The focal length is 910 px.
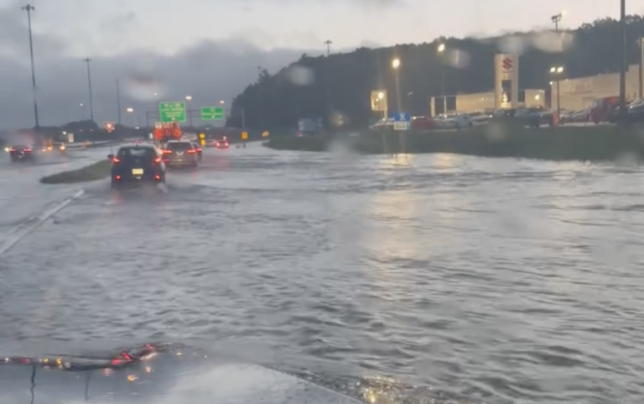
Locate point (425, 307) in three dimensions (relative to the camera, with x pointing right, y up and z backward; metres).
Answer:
(1.13, -1.15, -9.93)

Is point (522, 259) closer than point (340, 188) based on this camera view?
Yes

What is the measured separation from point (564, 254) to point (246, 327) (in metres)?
6.25

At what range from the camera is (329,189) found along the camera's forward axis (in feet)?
93.3

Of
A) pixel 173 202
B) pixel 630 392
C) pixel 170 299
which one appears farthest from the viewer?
pixel 173 202

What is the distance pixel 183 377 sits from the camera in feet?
23.7

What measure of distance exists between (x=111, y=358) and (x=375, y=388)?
2.47 meters

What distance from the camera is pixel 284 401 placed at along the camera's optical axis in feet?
21.5

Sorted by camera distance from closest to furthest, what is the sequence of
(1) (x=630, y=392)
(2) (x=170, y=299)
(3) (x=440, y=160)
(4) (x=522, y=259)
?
(1) (x=630, y=392) < (2) (x=170, y=299) < (4) (x=522, y=259) < (3) (x=440, y=160)

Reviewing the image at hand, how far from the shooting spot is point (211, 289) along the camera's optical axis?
11.3 m

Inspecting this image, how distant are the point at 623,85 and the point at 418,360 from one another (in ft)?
152

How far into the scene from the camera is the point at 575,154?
4153cm

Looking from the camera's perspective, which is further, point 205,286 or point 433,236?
point 433,236

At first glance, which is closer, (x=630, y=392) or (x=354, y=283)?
(x=630, y=392)

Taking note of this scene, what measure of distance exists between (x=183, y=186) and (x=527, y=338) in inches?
964

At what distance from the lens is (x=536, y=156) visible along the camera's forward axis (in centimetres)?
4375

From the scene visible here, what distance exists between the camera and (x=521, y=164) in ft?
127

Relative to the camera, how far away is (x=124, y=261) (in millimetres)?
13766

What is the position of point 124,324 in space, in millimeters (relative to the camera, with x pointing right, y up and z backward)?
(-2030, -1259, -9383)

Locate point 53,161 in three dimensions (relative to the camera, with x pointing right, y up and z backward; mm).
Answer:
(-17878, 2678, -60719)

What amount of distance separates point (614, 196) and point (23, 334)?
16.8m

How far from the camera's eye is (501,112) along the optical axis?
7862 cm

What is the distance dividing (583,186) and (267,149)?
170 ft
